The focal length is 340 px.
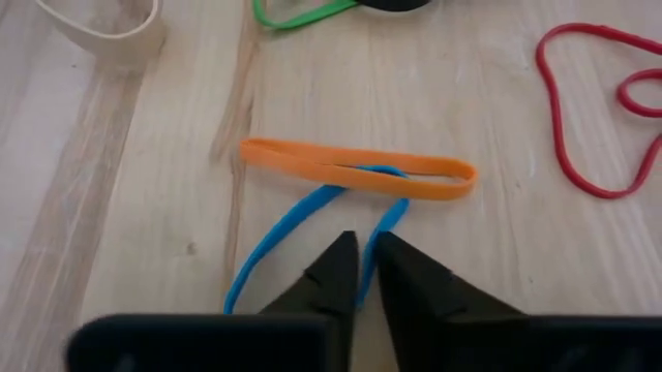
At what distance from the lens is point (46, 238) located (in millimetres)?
90

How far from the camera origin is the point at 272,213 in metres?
0.096

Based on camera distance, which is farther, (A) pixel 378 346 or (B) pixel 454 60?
(B) pixel 454 60

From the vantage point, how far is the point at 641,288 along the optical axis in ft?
0.298

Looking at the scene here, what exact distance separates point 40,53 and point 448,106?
133 millimetres

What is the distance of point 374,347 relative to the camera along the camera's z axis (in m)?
0.086

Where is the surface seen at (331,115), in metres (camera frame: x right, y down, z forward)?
(0.000, -0.023, 0.105)

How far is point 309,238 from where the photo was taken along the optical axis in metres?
0.095

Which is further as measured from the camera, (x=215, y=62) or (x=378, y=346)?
(x=215, y=62)

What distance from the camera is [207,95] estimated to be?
106mm

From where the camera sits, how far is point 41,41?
0.109 meters

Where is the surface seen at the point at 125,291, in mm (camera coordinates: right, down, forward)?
(-55, 28, 88)

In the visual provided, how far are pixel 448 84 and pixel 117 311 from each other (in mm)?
117

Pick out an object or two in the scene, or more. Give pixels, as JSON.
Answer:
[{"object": "blue rubber band", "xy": [279, 233]}, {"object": "orange rubber band", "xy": [356, 177]}]

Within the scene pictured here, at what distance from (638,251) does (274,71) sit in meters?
0.120

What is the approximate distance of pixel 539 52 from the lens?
112 millimetres

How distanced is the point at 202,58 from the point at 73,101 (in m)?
0.042
